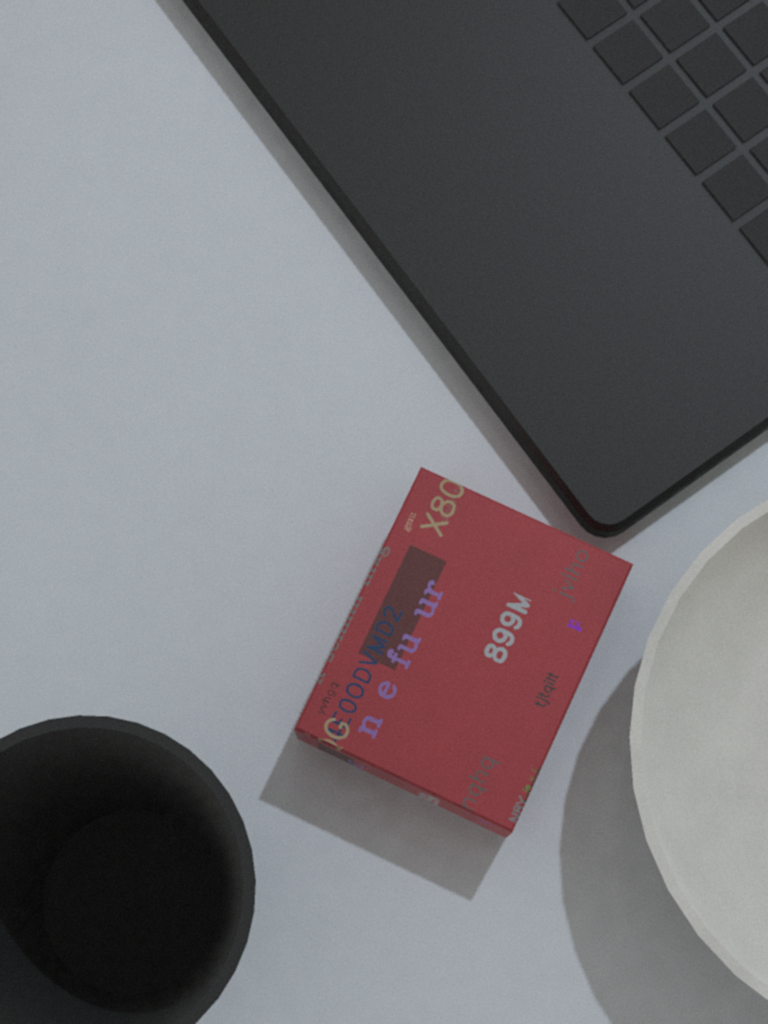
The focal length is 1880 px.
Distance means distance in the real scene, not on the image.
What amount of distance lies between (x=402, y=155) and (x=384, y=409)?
0.266 ft

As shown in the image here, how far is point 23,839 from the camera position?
518mm

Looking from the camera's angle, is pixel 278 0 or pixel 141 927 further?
pixel 278 0

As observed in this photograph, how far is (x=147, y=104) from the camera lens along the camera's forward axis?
611mm

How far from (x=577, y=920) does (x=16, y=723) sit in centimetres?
17.7

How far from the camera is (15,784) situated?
48.4 centimetres

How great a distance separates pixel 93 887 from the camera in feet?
1.804

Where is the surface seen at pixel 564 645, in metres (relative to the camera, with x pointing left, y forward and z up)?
(-0.052, 0.544, -0.039)

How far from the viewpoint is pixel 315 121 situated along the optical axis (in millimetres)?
597

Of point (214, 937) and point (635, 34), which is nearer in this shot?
point (214, 937)

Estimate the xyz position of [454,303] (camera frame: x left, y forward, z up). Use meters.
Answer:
(-0.022, 0.584, 0.065)

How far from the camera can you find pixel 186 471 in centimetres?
58.3

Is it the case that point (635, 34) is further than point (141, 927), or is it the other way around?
point (635, 34)

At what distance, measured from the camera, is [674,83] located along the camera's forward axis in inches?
23.62

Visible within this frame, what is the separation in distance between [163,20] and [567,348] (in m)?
0.174

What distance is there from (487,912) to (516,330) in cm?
17.6

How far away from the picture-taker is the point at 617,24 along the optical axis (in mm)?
606

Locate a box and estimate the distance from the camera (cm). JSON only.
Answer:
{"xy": [463, 652], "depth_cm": 54.4}
